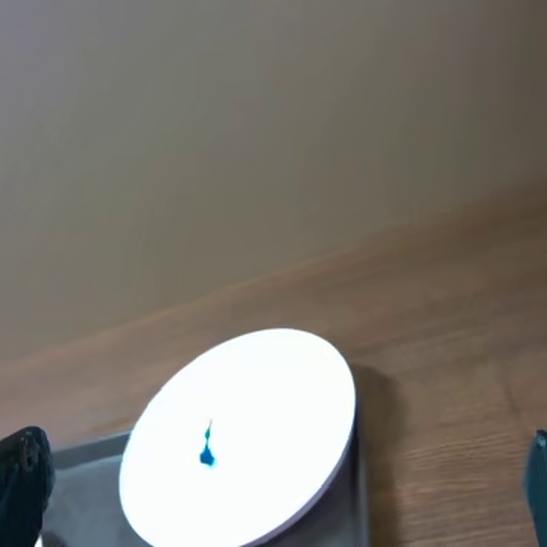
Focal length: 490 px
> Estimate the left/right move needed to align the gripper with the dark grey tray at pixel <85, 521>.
left: 0.156 meters
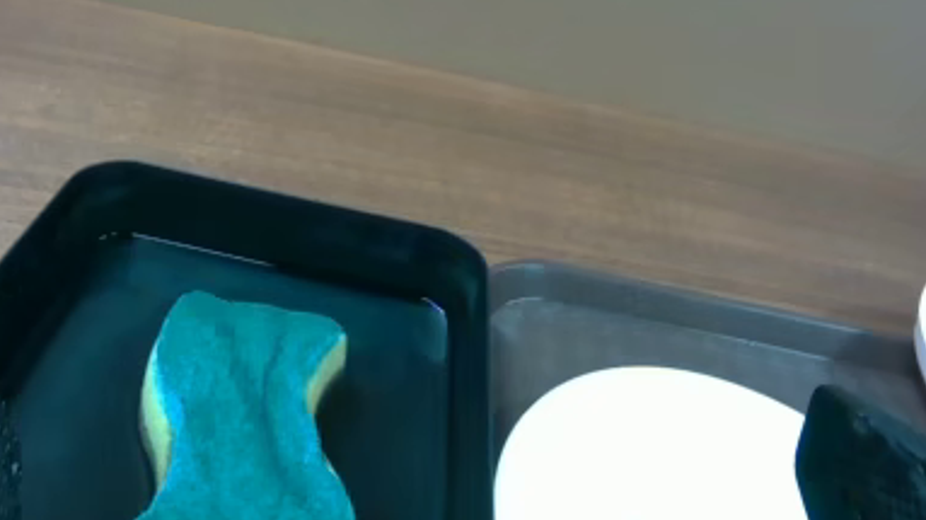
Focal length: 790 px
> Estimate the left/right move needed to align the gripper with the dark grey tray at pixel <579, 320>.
right: 0.083 meters
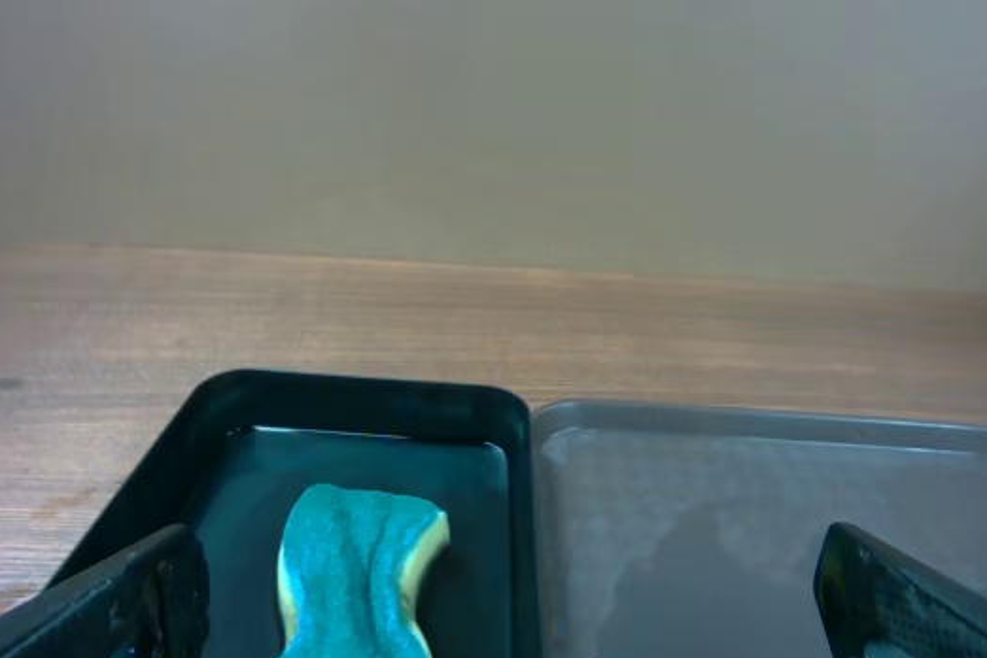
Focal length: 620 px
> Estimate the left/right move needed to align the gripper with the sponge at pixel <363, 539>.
left: 0.065 meters
